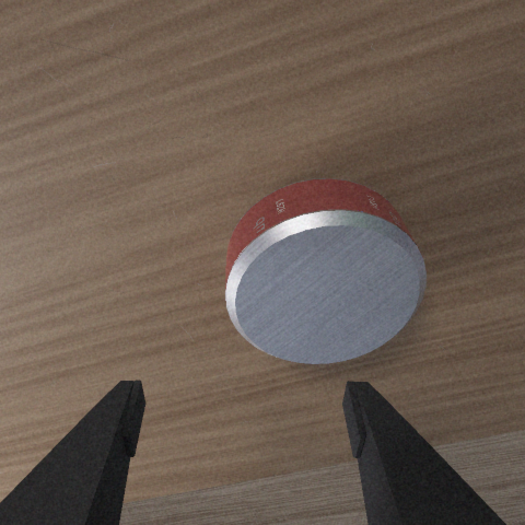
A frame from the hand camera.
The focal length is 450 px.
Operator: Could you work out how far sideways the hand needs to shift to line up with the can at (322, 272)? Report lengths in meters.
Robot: 0.03 m right
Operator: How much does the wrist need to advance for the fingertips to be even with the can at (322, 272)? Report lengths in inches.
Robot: 2 in
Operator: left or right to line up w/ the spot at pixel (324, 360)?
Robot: right
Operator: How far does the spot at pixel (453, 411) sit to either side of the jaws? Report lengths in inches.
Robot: 5 in right
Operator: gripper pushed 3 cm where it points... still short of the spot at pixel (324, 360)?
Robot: yes
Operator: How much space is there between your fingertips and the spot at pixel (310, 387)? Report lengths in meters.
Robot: 0.15 m
